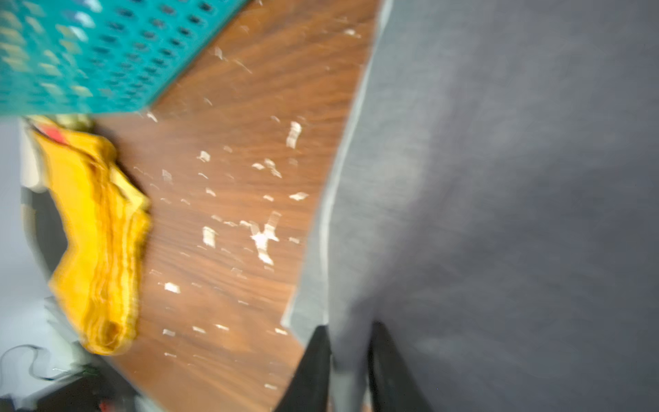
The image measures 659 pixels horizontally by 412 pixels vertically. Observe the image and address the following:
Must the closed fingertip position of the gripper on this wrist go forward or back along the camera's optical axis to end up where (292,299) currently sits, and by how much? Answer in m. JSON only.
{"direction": "forward", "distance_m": 0.046}

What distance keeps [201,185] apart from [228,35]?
97 mm

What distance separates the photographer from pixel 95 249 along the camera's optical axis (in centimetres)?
25.1

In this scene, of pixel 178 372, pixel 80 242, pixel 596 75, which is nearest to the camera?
pixel 596 75

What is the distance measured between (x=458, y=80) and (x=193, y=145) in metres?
0.176

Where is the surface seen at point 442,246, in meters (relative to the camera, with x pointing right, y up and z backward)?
(0.044, -0.015, -0.093)

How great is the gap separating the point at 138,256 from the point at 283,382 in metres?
0.195

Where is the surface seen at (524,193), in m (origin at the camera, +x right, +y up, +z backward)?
(0.065, 0.004, -0.079)

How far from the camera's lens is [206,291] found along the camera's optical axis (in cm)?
18.6

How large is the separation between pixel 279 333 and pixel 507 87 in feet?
0.538

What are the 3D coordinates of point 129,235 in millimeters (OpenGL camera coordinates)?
(-200, -26, -226)

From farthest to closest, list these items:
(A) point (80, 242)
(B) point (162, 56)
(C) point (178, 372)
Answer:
(A) point (80, 242) > (C) point (178, 372) > (B) point (162, 56)

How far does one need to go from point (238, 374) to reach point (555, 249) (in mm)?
206

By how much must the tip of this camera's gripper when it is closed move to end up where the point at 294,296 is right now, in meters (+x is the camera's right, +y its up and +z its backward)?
(-0.024, 0.000, -0.045)

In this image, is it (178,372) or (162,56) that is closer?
(162,56)

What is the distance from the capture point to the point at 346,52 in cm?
10.8

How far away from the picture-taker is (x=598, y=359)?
77 mm

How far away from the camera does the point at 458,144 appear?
0.084 meters

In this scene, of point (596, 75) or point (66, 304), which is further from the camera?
point (66, 304)

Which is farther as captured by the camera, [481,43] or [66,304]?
[66,304]

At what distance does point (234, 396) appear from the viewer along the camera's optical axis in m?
0.181

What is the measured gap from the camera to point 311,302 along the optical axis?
0.134 metres

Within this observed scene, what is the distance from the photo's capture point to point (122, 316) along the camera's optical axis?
0.257m

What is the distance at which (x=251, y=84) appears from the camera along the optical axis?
139mm

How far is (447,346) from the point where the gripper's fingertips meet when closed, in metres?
0.048

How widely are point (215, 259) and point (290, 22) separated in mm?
154

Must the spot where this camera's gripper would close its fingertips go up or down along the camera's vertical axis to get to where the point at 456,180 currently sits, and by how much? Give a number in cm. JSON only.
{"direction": "up", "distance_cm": 6.0}
